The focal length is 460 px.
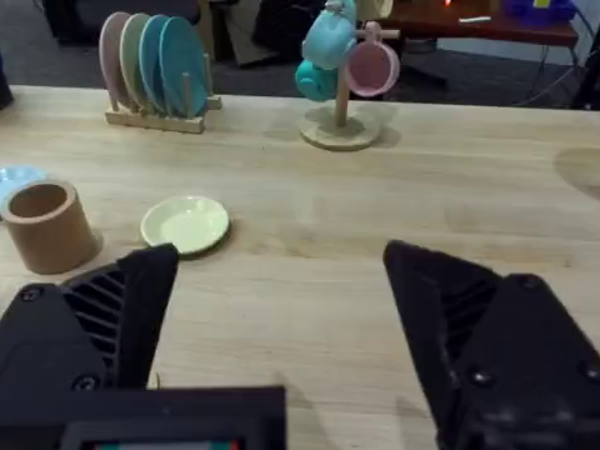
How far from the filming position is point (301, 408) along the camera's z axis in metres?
0.298

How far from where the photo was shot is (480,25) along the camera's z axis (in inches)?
47.60

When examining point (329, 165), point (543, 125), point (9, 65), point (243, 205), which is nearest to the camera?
point (243, 205)

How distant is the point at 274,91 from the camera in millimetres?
2635

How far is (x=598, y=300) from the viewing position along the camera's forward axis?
14.89 inches

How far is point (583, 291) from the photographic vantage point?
1.262 ft

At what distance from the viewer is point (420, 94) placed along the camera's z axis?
2535 mm

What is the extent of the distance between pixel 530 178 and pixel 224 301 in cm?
36.1

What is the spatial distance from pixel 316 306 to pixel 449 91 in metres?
2.489

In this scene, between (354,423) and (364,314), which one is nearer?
(354,423)

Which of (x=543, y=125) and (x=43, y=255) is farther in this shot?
(x=543, y=125)

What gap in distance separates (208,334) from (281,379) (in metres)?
0.065

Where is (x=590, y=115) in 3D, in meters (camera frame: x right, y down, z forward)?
(0.387, -0.146, 0.627)

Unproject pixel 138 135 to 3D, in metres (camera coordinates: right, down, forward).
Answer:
(-0.198, -0.110, 0.550)

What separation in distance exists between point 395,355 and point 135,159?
353 mm

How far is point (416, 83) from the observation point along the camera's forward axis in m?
2.650

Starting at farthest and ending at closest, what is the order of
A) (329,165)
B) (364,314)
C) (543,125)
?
(543,125)
(329,165)
(364,314)

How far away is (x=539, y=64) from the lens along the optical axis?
2893 millimetres

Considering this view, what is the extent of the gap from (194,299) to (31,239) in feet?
0.444

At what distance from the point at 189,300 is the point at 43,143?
319mm

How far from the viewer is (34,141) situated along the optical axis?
533 mm

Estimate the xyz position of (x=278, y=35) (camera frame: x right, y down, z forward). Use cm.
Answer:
(-13.7, -117.9, 282.3)

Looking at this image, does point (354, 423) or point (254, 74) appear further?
point (254, 74)
